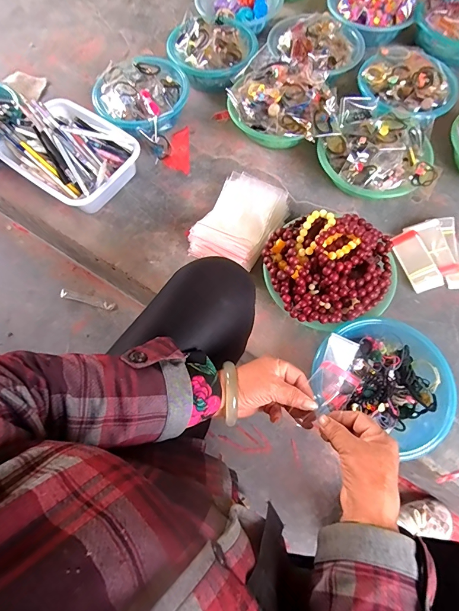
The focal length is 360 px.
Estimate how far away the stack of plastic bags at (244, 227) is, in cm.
74.2
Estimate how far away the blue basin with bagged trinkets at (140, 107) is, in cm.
86.0
